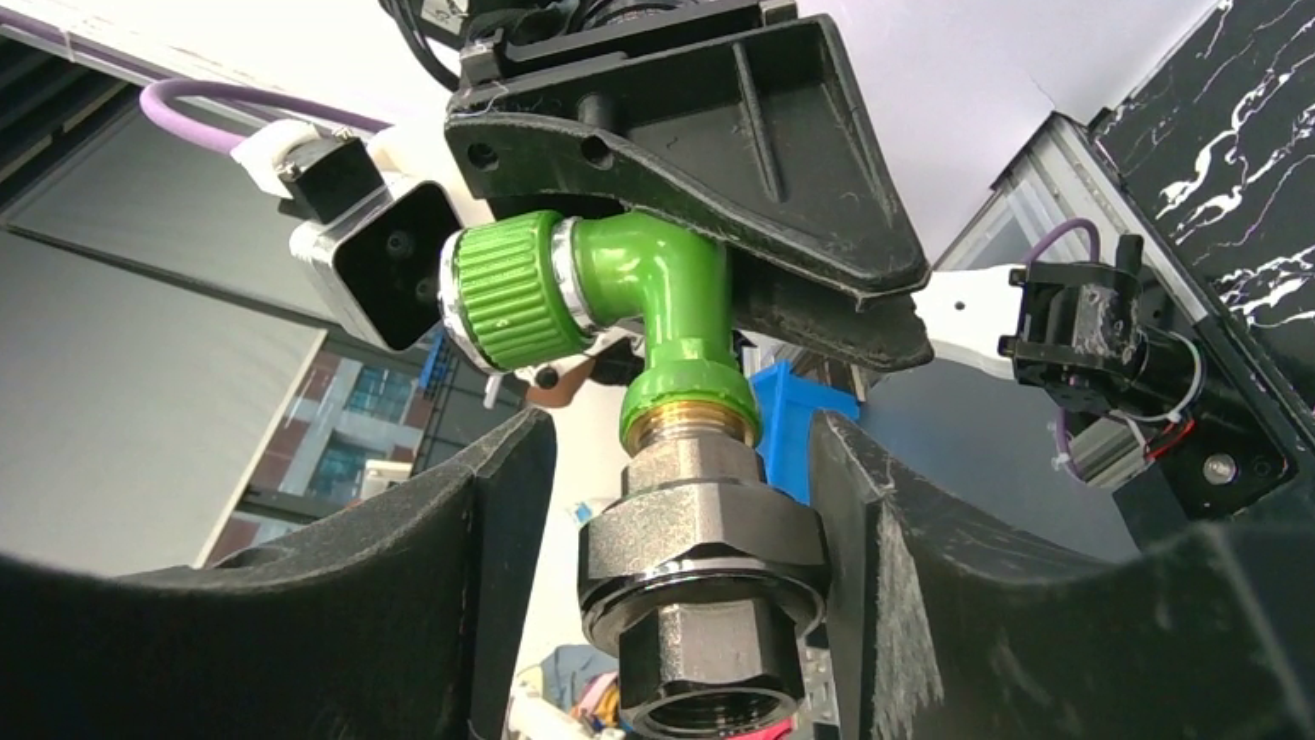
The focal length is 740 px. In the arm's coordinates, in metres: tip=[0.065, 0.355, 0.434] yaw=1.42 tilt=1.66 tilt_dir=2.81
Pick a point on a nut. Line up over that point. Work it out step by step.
Nut: pixel (711, 679)
Where the gripper would land: right of the picture
Gap right in the picture ≈ 0.014 m (measured in the arm's xy plane; from this camera angle, the point appears left of the landing spot)
Gap up in the picture ≈ -0.059 m
Picture right, in the arm's axes = (cos(yaw), sin(yaw)) = (cos(1.42), sin(1.42)) = (0.150, 0.989)
Picture up, in the arm's axes = (-sin(yaw), cos(yaw)) = (-0.989, 0.150)
Move = gap right × picture right + gap up × picture up = 0.014 × (0.150, 0.989) + (-0.059) × (-0.989, 0.150) = (0.060, 0.005) m
Target = tip + move = (0.065, 0.355) + (0.060, 0.005) = (0.125, 0.360) m
Length of the move = √(0.060² + 0.005²) = 0.060 m
Lined up before moving (within 0.02 m)? 0.060 ≥ 0.02, so no
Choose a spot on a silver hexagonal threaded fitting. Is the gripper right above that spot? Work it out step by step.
Silver hexagonal threaded fitting: pixel (701, 552)
Where the gripper would land: right of the picture
Gap right in the picture ≈ 0.020 m (measured in the arm's xy plane; from this camera angle, the point appears left of the landing spot)
Gap up in the picture ≈ -0.044 m
Picture right, in the arm's axes = (cos(yaw), sin(yaw)) = (cos(1.42), sin(1.42)) = (0.150, 0.989)
Picture up, in the arm's axes = (-sin(yaw), cos(yaw)) = (-0.989, 0.150)
Move = gap right × picture right + gap up × picture up = 0.020 × (0.150, 0.989) + (-0.044) × (-0.989, 0.150) = (0.047, 0.013) m
Target = tip + move = (0.065, 0.355) + (0.047, 0.013) = (0.112, 0.368) m
Length of the move = √(0.047² + 0.013²) = 0.049 m
Lined up (within 0.02 m)? 0.049 ≥ 0.02, so no
